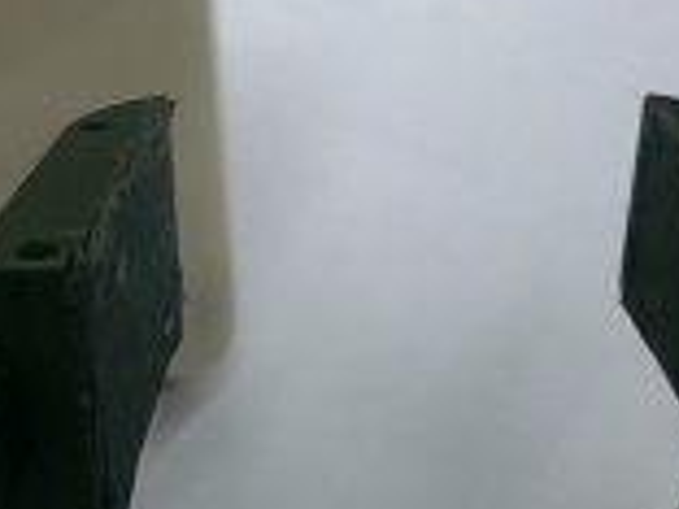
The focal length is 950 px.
### Distance from camera to pixel column 489, row 76: does it exceed 5 inches?
Yes

### From the viewpoint of this shot, is pixel column 89, row 206 under 7 inches away?
Yes

### How far is pixel column 23, row 371 from pixel column 250, row 398 (inches)?
4.3 inches

### Compute the norm of the vector from pixel column 45, row 398 to pixel column 489, row 76. Use inches.
7.7 inches

### Work out how far pixel column 45, row 398 is from the camera's viewpoint. Use inches.
3.2 inches

